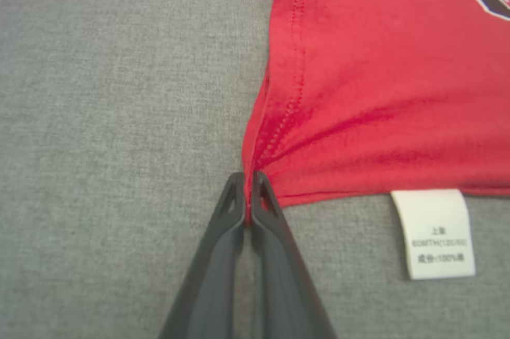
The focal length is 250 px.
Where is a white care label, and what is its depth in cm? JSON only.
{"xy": [433, 233], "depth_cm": 9.1}
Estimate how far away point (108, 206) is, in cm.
9.4
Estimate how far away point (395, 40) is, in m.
0.138
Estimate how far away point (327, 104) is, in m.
0.117
